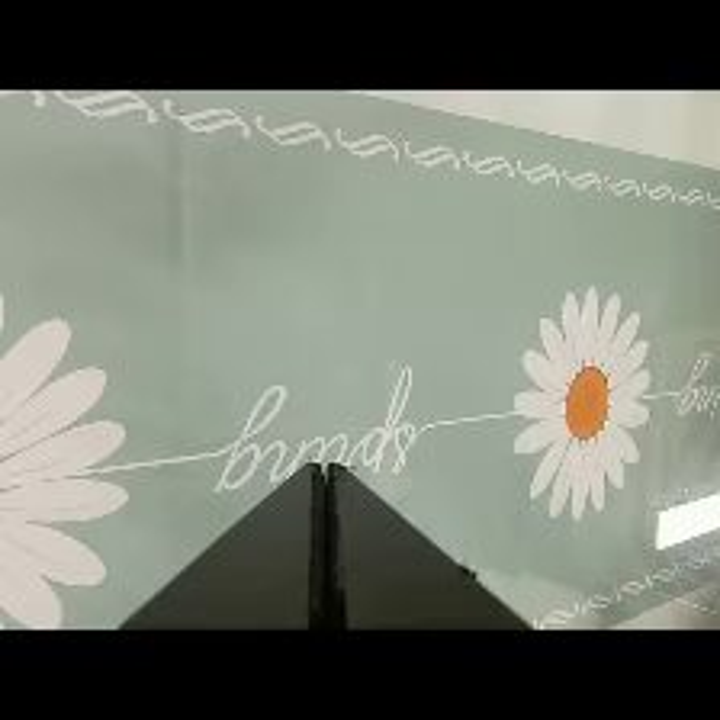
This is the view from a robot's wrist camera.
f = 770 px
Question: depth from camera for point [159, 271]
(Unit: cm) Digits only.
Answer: 25.5

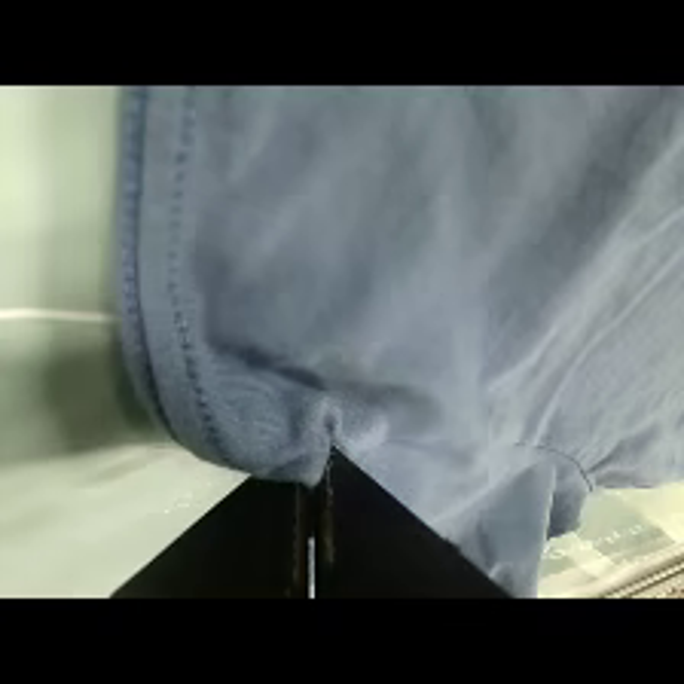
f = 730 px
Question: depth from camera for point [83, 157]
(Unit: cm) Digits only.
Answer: 9.7

